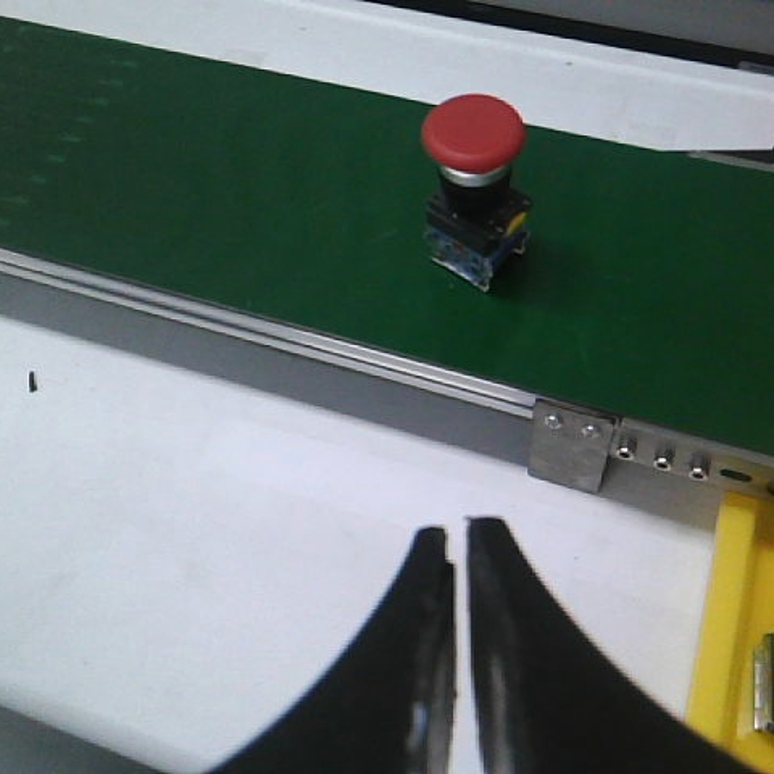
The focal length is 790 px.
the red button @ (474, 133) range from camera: 29.6 cm
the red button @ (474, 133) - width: 3.8 cm
